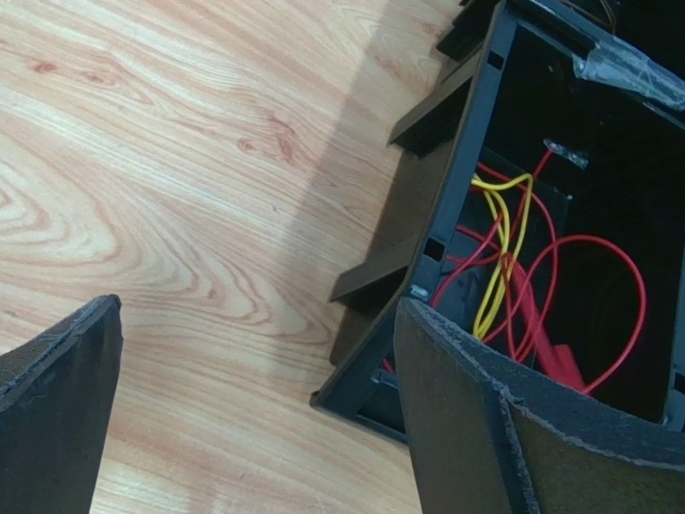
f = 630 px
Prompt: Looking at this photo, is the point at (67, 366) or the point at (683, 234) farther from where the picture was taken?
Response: The point at (683, 234).

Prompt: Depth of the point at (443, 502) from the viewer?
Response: 11.4cm.

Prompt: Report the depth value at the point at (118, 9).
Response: 28.2cm.

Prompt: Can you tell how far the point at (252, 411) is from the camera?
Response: 26.0cm.

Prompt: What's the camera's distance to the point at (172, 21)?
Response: 29.2cm.

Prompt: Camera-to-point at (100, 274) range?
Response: 24.8cm.

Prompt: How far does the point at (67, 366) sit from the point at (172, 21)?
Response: 23.4cm.

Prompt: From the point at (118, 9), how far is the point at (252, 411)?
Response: 19.6cm.

